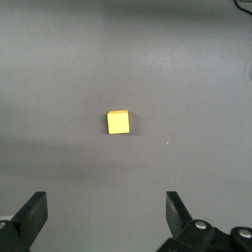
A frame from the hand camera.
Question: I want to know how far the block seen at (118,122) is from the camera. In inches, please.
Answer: 19.6 in

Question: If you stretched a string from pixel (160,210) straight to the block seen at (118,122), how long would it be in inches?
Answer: 11.7 in

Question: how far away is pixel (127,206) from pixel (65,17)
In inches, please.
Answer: 21.2 in

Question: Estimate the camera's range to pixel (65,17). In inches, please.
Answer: 19.6 in

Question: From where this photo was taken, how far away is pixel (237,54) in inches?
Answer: 20.4 in

